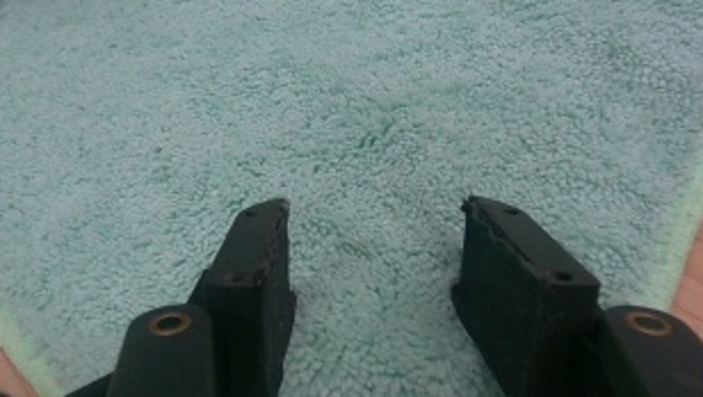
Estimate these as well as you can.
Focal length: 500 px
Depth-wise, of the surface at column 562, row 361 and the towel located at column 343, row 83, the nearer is the surface at column 562, row 361.
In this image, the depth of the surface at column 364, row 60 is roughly 15 centimetres.
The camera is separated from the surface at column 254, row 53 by 16 centimetres.
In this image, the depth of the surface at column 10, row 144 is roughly 15 centimetres.
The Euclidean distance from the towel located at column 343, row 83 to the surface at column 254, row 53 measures 4 centimetres.
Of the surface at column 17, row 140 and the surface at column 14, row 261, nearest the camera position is the surface at column 14, row 261.
